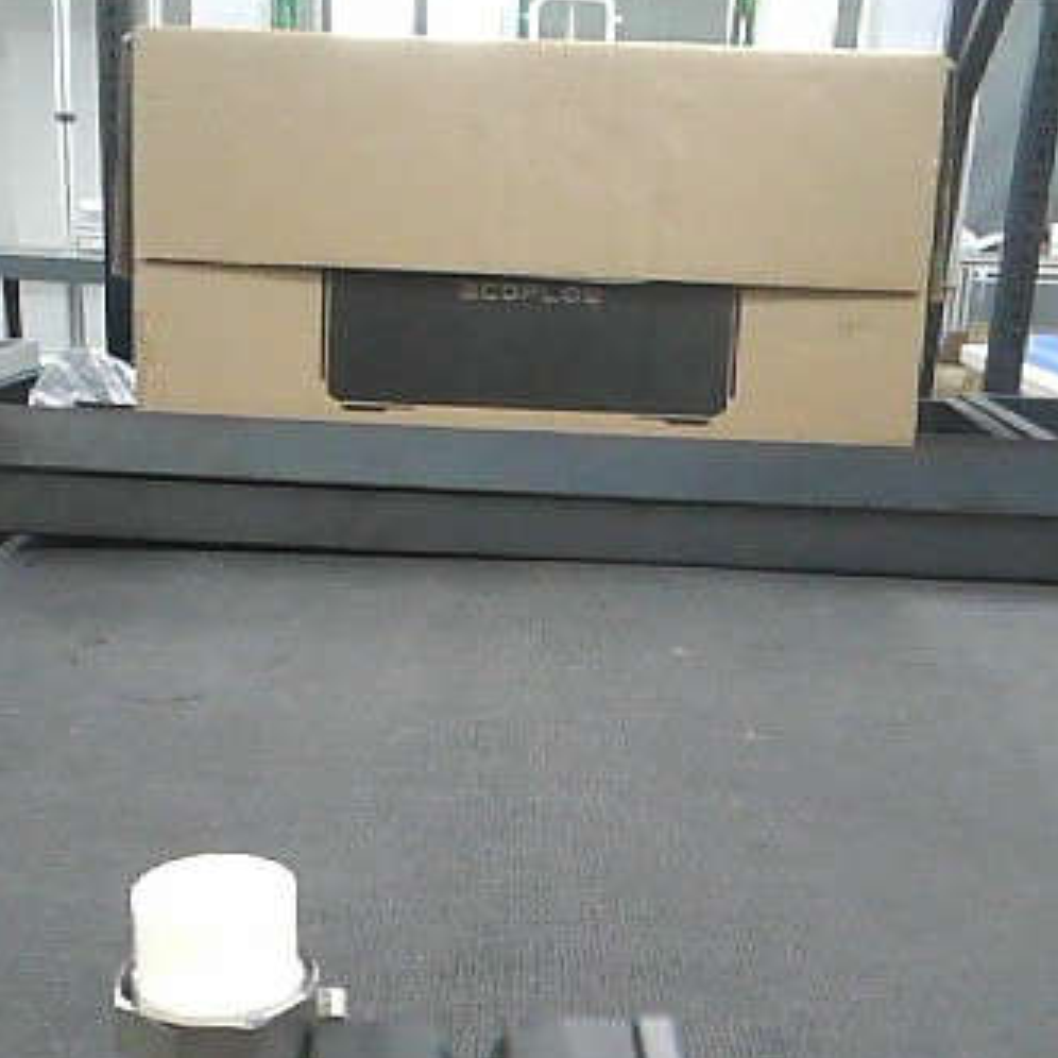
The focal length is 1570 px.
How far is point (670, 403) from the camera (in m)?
0.91
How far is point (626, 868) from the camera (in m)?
0.54
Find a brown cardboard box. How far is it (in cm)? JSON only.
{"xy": [517, 234], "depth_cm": 88.4}
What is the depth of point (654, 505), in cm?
90.8
